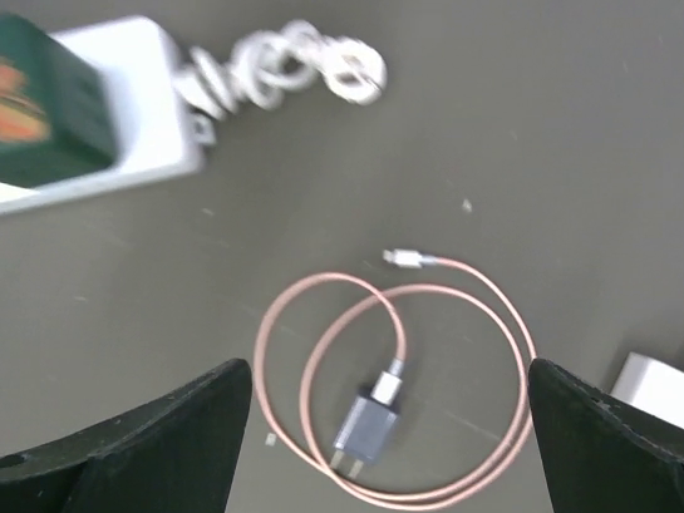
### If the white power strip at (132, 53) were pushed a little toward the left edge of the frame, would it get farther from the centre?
yes

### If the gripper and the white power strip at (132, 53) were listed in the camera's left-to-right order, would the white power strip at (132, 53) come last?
no

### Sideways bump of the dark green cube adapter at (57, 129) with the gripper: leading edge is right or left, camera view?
left

